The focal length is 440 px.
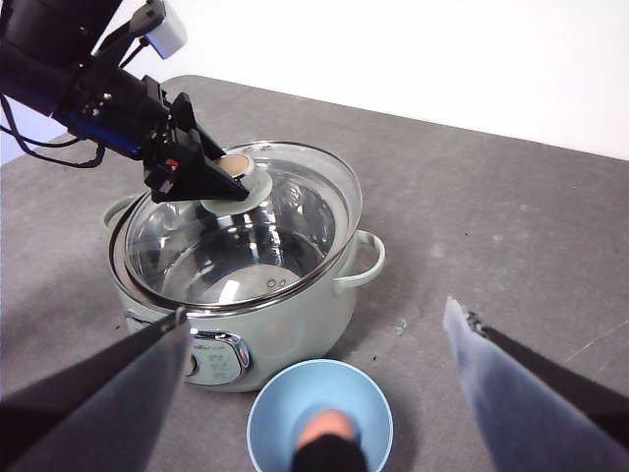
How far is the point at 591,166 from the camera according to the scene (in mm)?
699

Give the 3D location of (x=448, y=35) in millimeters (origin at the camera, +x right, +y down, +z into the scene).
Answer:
(206, -325, 727)

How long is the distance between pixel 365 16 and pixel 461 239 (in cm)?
44.0

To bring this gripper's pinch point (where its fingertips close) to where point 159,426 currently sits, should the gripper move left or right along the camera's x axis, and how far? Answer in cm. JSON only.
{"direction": "left", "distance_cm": 4.1}

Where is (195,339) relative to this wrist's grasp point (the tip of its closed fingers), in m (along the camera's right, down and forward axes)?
(-0.104, 0.060, 0.230)

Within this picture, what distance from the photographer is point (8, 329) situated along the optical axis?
520 mm

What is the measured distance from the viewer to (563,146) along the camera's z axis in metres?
0.745

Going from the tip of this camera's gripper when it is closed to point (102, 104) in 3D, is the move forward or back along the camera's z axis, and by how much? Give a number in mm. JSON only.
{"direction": "forward", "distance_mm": 193}

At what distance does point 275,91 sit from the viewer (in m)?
0.976

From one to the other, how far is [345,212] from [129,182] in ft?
1.531

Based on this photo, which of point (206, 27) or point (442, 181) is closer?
point (442, 181)

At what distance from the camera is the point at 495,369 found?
105 mm

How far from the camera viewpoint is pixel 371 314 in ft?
1.683

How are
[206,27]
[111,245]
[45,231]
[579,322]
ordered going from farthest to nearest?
[206,27] > [45,231] > [579,322] > [111,245]

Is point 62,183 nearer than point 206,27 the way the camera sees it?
Yes

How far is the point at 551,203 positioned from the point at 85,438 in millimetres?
676

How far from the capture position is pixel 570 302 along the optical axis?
0.509 m

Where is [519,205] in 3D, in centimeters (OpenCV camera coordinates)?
(28.3, -4.3, 64.0)

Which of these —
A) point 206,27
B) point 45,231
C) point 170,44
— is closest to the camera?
point 170,44

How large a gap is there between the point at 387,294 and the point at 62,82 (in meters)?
0.386

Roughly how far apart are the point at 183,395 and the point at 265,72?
723 millimetres

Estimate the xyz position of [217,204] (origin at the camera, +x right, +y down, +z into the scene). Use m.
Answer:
(-0.097, -0.028, 0.409)

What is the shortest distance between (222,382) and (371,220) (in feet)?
1.073

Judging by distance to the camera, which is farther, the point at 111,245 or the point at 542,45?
the point at 542,45

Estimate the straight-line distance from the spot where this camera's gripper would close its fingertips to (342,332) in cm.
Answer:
33.9

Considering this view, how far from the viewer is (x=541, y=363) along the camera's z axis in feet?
0.321

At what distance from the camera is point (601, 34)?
0.621m
